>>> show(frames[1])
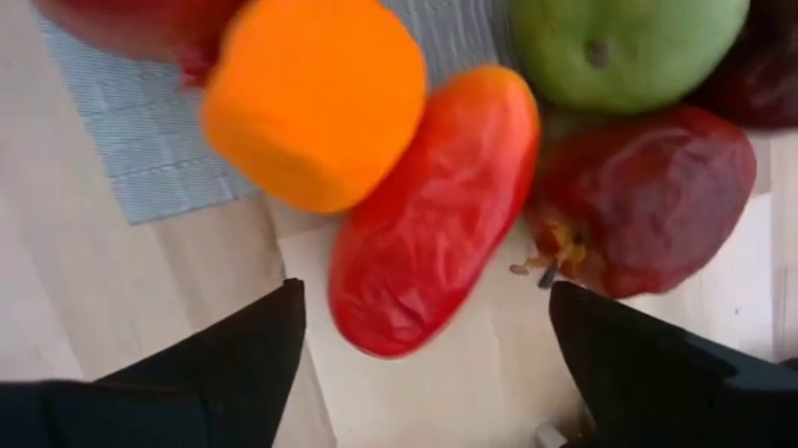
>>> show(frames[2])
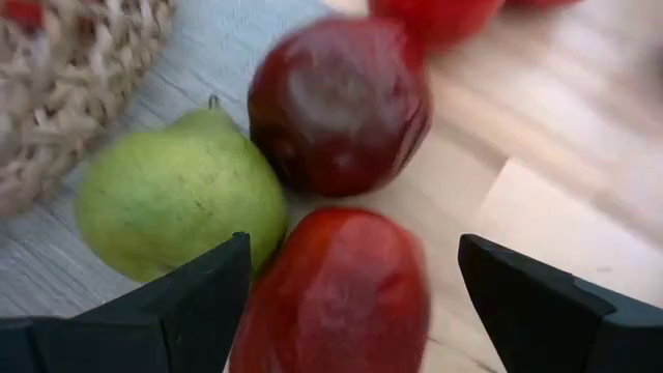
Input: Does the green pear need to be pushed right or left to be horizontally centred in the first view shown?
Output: left
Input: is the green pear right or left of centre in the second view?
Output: left
